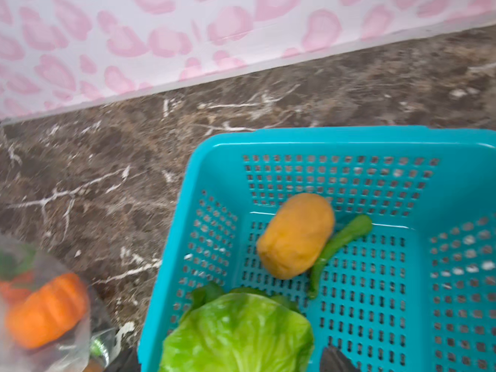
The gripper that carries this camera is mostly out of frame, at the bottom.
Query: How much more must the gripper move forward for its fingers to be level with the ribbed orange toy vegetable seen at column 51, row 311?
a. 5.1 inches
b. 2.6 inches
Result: a
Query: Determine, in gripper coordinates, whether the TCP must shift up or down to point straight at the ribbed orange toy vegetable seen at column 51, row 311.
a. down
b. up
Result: a
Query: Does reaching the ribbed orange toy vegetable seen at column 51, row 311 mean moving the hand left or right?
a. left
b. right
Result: a
